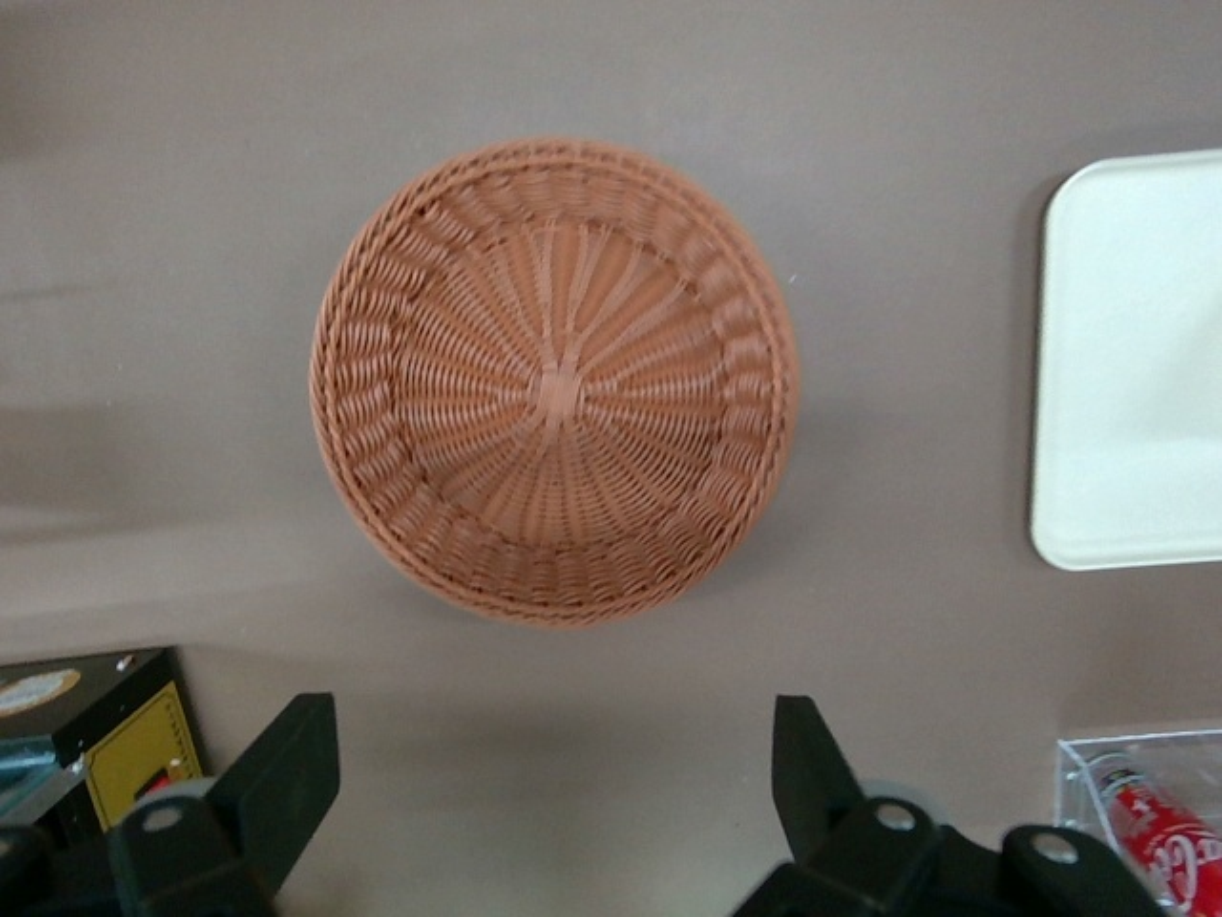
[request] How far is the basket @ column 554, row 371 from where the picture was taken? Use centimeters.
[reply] 48.3 cm
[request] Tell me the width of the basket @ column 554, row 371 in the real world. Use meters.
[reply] 0.290 m
